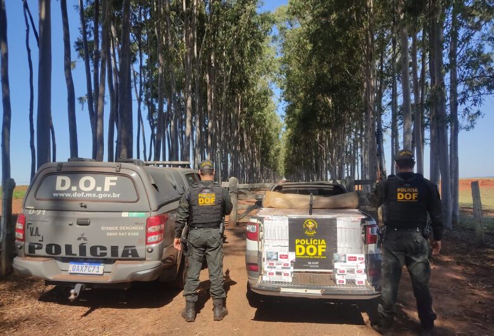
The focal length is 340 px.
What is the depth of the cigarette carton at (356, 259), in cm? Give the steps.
Edges: (346, 259), (365, 259)
Physical size: about 23.3 cm
Apparent size = 365 - 346 = 19 px
Depth = focal length * physical size / apparent size = 340 * 23.3 / 19 = 416.9 cm
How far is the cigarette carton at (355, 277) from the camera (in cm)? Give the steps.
Edges: (345, 276), (366, 277)
Physical size: about 26.2 cm
Apparent size = sqrt((366 - 345)^2 + (277 - 276)^2) = 21 px
Depth = focal length * physical size / apparent size = 340 * 26.2 / 21 = 424.2 cm
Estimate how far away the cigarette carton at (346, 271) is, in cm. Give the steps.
Edges: (335, 270), (355, 271)
Physical size: about 24.8 cm
Apparent size = sqrt((355 - 335)^2 + (271 - 270)^2) = 20 px
Depth = focal length * physical size / apparent size = 340 * 24.8 / 20 = 421.6 cm
